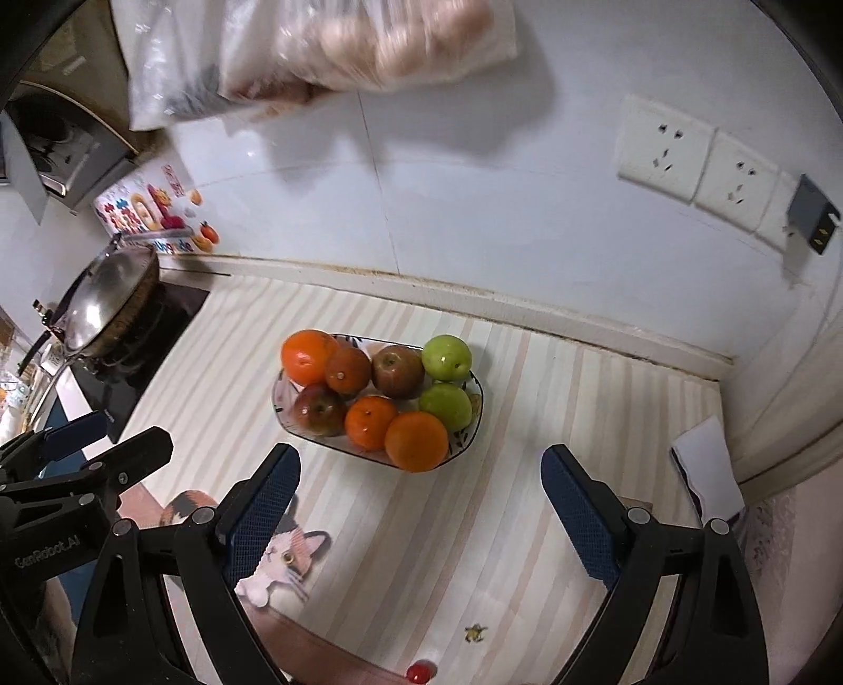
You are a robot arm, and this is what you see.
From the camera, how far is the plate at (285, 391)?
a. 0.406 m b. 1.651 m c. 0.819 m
a.
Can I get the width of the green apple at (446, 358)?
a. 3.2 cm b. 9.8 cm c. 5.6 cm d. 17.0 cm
c.
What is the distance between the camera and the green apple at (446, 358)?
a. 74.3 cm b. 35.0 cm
b.
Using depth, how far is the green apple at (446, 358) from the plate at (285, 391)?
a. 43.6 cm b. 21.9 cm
b.
